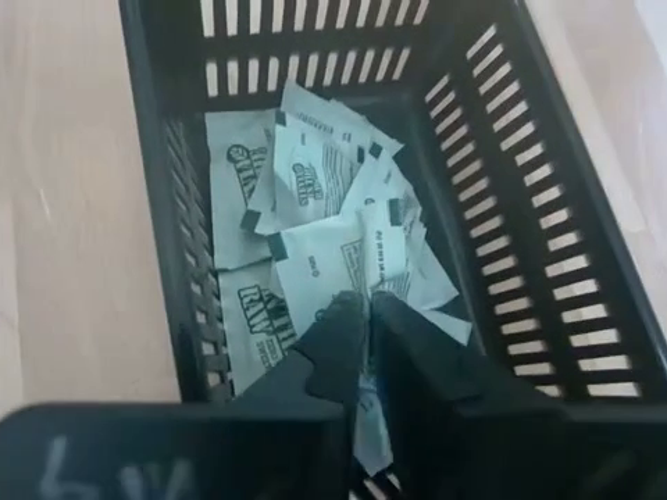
What's the camera depth reading for the black slotted bin at (x=544, y=209)? Reply in plain English.
Answer:
It's about 5.2 inches away.
What's the camera depth reading for the surface at (x=147, y=50)? Reply in plain English.
Answer:
It's about 4.2 inches away.
What's the camera depth reading for the surface at (x=200, y=288)? Reply in plain English.
Answer:
It's about 4.1 inches away.
What's the camera depth reading for the surface at (x=609, y=299)? Reply in plain English.
Answer:
It's about 4.7 inches away.
What's the camera depth reading for the surface at (x=204, y=93)? Reply in plain English.
Answer:
It's about 5.8 inches away.
What's the camera depth reading for the surface at (x=280, y=31)? Reply in plain English.
Answer:
It's about 5.5 inches away.
What depth would a depth sensor at the camera report for the surface at (x=43, y=261)? Reply in plain English.
Answer:
About 5.3 inches from the camera.
